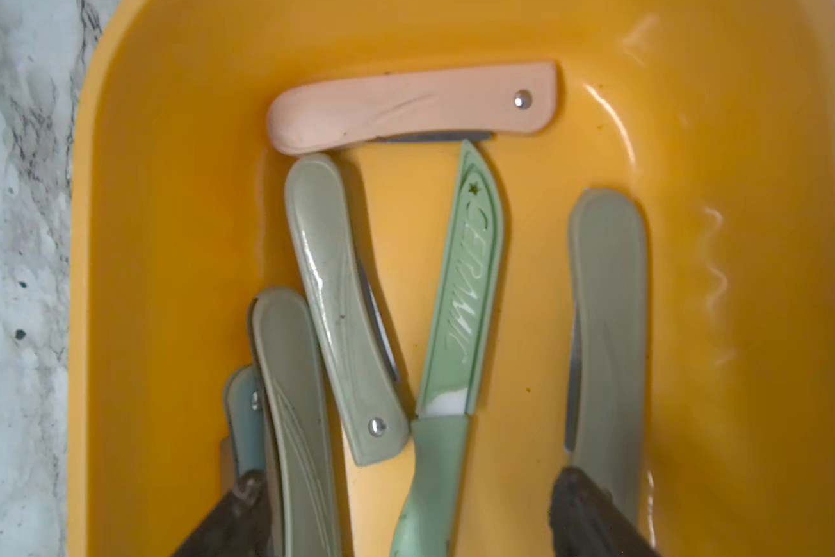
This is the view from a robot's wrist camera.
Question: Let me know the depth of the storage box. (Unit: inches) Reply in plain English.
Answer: From the lens, the storage box is about 3.8 inches away.

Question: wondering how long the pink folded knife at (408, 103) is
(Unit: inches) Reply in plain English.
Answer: The object referred to as the pink folded knife at (408, 103) is roughly 3.8 inches long.

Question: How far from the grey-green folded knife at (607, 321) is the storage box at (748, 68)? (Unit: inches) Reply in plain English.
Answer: The grey-green folded knife at (607, 321) lies at a distance from the storage box of about 2.7 inches.

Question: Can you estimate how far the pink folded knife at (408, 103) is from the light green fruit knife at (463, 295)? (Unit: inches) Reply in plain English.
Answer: Straight-line distance, the light green fruit knife at (463, 295) to the pink folded knife at (408, 103): 2.4 inches.

